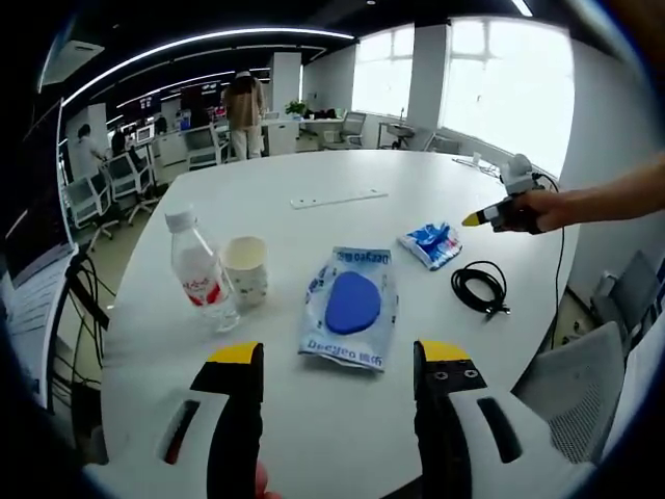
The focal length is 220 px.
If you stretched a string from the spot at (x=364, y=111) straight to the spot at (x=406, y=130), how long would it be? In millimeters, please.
Approximately 1654 mm
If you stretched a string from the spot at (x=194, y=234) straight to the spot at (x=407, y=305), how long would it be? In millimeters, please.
Approximately 293 mm
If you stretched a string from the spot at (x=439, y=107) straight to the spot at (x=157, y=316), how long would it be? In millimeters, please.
Approximately 3227 mm
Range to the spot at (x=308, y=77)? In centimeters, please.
Approximately 546.0 cm
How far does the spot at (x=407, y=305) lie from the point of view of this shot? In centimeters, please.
Approximately 31.0 cm
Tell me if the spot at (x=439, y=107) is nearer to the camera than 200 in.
Yes
